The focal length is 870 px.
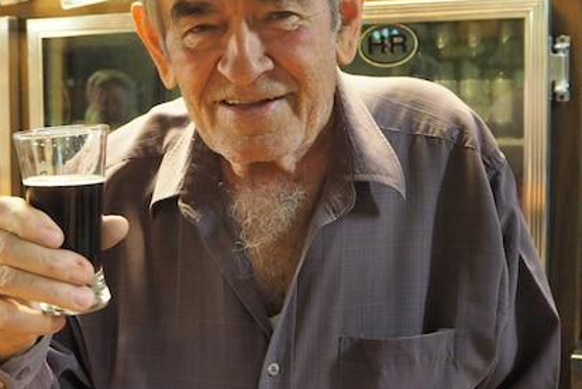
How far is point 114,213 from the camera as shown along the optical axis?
1473 mm

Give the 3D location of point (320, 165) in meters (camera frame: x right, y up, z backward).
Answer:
(0.05, 0.05, -1.50)

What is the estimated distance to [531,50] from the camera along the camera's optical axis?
208 cm

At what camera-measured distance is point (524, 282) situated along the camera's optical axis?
1.59 metres

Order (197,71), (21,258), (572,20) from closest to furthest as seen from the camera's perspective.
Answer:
(21,258) → (197,71) → (572,20)

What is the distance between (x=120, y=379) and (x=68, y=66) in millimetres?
1615

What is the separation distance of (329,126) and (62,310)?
612 millimetres

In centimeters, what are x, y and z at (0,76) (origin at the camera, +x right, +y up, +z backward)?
(-91, 37, -264)

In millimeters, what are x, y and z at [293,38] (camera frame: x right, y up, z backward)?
(4, 226, -1262)

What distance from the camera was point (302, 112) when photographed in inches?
51.4

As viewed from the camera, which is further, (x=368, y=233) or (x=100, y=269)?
(x=368, y=233)

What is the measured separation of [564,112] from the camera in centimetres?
214

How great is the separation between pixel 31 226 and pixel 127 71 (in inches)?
70.5

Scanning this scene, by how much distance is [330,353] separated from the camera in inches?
55.0

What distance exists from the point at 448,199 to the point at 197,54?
1.66ft

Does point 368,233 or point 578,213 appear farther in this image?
point 578,213

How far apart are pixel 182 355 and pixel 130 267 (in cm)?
17

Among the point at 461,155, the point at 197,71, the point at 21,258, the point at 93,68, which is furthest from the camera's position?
the point at 93,68

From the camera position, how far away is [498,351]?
1494mm

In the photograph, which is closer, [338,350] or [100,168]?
[100,168]

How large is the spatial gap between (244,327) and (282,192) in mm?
236

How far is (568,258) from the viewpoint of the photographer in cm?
218

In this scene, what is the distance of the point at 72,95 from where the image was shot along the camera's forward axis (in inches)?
110
